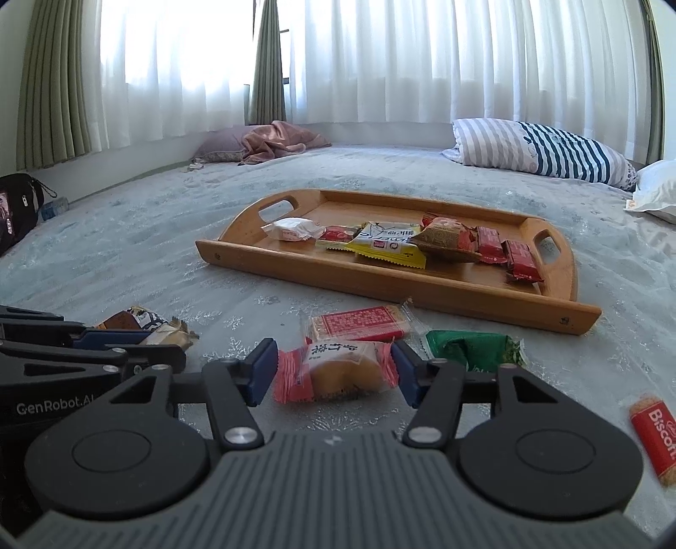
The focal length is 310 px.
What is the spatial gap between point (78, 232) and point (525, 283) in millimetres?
692

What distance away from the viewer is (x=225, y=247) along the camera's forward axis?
290 mm

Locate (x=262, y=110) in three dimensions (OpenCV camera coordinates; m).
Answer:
(-0.403, -0.881, 1.556)

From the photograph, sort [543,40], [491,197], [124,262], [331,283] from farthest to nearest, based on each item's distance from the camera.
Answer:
[543,40] → [491,197] → [124,262] → [331,283]

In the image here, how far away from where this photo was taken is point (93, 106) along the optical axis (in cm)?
69.9

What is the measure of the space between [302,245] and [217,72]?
142.0 cm

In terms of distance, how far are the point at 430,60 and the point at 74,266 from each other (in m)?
1.71

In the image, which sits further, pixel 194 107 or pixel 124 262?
pixel 194 107

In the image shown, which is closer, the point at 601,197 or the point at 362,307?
the point at 362,307

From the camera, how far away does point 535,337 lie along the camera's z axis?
0.19 metres

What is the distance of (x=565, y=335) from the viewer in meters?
0.19

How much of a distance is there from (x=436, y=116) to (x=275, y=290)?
1559 mm

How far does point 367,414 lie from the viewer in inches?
5.45

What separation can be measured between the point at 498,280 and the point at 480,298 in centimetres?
6.5

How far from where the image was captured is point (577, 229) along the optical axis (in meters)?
0.34

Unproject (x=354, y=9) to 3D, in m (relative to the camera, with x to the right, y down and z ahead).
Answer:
(0.106, -1.446, 1.304)

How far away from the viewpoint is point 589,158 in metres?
0.93

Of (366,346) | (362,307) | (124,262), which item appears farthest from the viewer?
(124,262)

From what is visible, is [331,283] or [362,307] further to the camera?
[331,283]

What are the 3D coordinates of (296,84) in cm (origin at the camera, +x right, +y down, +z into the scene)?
(-22.5, -108.2, 160.6)

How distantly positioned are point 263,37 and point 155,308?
1768mm

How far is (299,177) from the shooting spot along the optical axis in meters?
0.75

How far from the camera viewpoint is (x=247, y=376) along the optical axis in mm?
95
